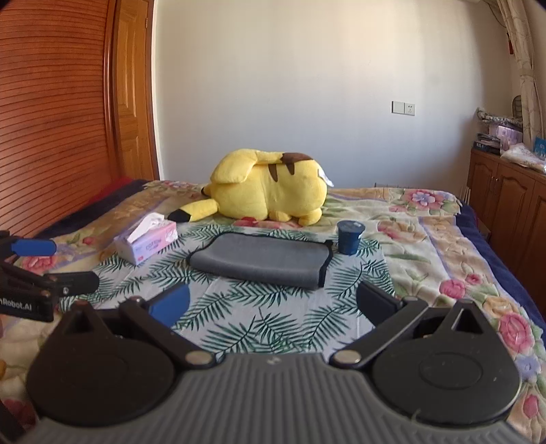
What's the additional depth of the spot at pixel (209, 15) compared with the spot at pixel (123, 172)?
about 0.40 metres
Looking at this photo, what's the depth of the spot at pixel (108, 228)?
about 0.68 metres
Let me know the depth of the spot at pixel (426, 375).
about 0.04 metres
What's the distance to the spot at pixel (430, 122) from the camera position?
about 1.37 metres
